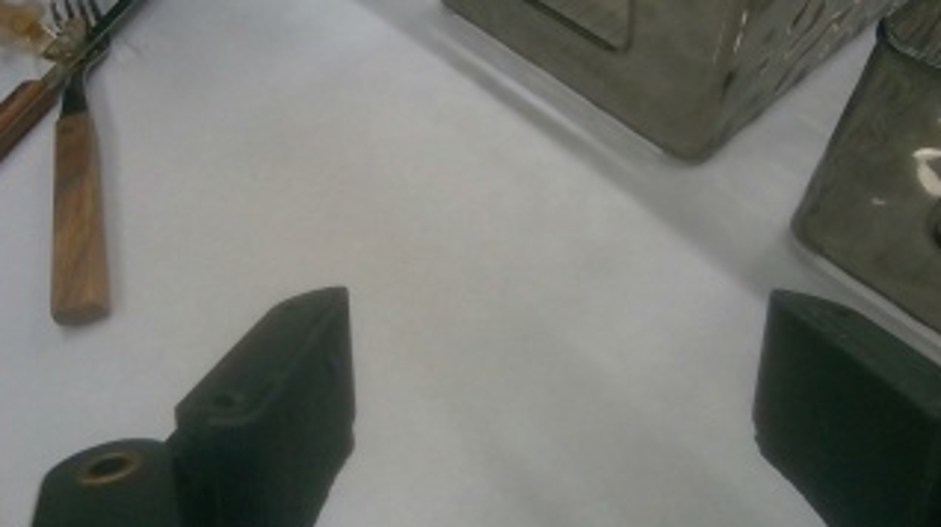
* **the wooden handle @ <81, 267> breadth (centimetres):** 1.6
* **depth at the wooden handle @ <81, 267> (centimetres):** 21.9
